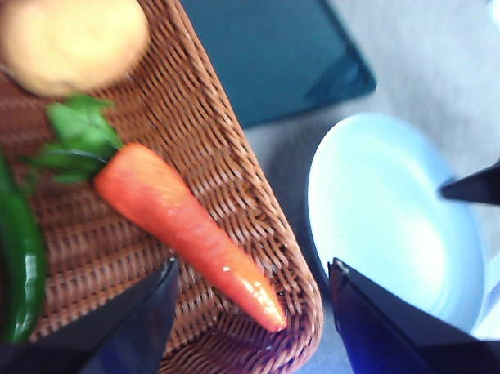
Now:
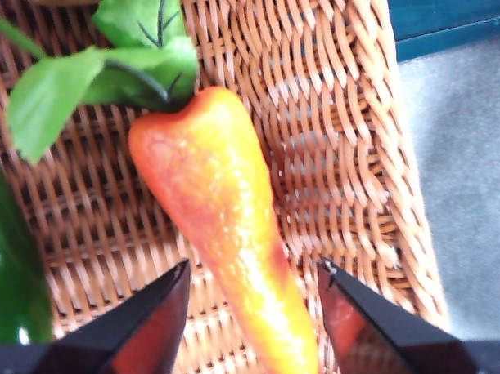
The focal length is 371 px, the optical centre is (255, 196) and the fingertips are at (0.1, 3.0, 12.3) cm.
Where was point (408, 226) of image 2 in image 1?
[259, 184]
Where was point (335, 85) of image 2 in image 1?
[203, 122]
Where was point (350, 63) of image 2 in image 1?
[208, 109]
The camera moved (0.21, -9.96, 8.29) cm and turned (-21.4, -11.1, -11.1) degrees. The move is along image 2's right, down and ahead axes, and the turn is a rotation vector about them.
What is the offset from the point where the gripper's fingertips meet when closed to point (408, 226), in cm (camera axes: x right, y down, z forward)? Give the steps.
In image 1: (259, 184)
Lens distortion: small
With the camera's turn undone = (259, 184) rotated by (21.4, 11.1, 11.1) degrees = (353, 44)
Disparity in y = 44 − 226 = -182 px
Pixels from centre = 44 − 196 = -152 px
Depth = (focal length × move down − pixels from centre × move ahead) ÷ disparity = (371 × (-9.96) − (-152) × 8.29) ÷ (-182) = (-3695.16 − (-1260.08)) ÷ (-182) = -2435.08 ÷ (-182) = 13.4 cm
Right of the camera = (x − centre x) × depth ÷ focal length = (408 − 255) × 13.4 ÷ 371 = 5.5 cm
Down from the camera = (y − centre y) × depth ÷ focal length = (226 − 196) × 13.4 ÷ 371 = 1.1 cm
Offset = (right, down, depth) − fingertips = (5.5, 1.1, 13.4) − (0.1, 3.0, 12.3) = (5.4, -1.9, 1.1) cm
If I closed now, would that point be between the fingertips? no
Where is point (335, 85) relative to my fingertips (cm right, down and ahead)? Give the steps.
In image 1: (203, 122)
Lens distortion: small
With the camera's turn undone = (203, 122) rotated by (21.4, 11.1, 11.1) degrees = (306, -44)
Disparity in y = -44 − 85 = -129 px
Pixels from centre = -44 − 196 = -240 px
Depth = (focal length × move down − pixels from centre × move ahead) ÷ disparity = (371 × (-9.96) − (-240) × 8.29) ÷ (-129) = (-3695.16 − (-1989.6)) ÷ (-129) = -1705.56 ÷ (-129) = 13.2 cm
Right of the camera = (x − centre x) × depth ÷ focal length = (335 − 255) × 13.2 ÷ 371 = 2.8 cm
Down from the camera = (y − centre y) × depth ÷ focal length = (85 − 196) × 13.2 ÷ 371 = -3.9 cm
Offset = (right, down, depth) − fingertips = (2.8, -3.9, 13.2) − (0.1, 3.0, 12.3) = (2.7, -6.9, 0.9) cm
If I closed now, would that point be between the fingertips? no
